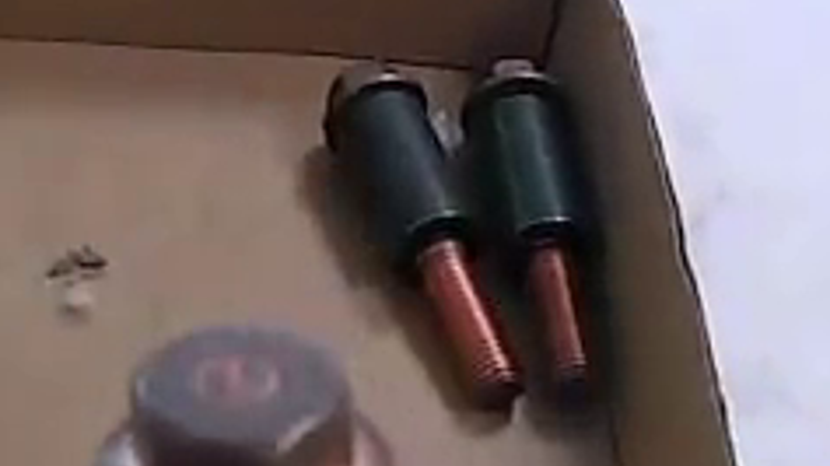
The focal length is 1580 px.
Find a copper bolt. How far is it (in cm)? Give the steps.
Location: (450, 278)
Edges: (435, 242), (503, 407)
Span in pixels = √((503 - 435)² + (407 - 242)²) = 178 px
Actual span ≈ 3.5 cm
Depth = focal length · actual span / span in pixels = 1580 · 3.5 / 178 = 31.1 cm
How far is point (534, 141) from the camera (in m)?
0.305
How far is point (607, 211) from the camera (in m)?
0.294
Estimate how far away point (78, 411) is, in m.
0.279
